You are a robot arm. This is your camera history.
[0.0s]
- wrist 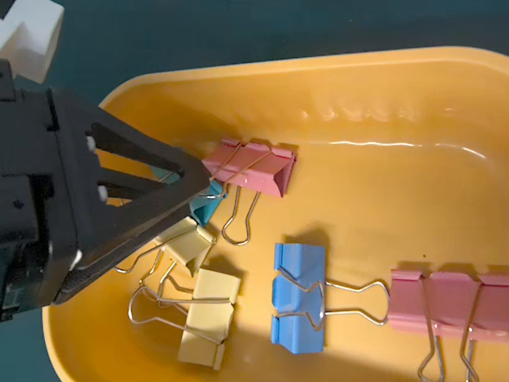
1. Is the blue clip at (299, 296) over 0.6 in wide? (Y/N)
Y
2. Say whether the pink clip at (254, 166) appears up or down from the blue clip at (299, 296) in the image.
Up
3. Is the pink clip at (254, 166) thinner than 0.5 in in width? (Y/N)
N
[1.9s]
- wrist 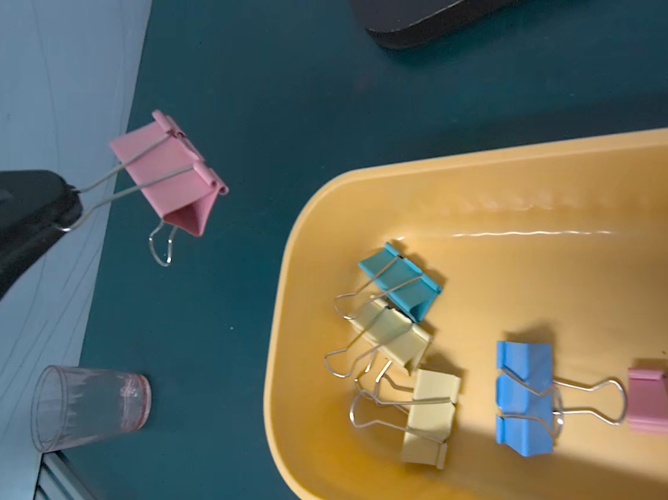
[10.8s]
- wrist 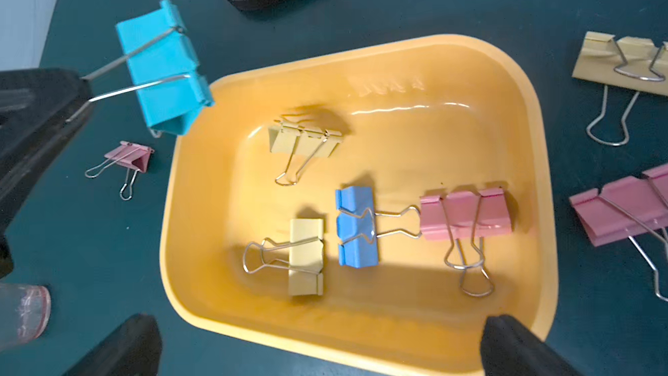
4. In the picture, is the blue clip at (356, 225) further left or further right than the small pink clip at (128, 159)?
Right
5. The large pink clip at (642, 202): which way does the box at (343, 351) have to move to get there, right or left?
Right
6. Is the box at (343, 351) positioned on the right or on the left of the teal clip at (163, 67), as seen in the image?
Right
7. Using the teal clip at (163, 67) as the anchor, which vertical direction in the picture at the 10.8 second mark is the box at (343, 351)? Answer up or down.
Down
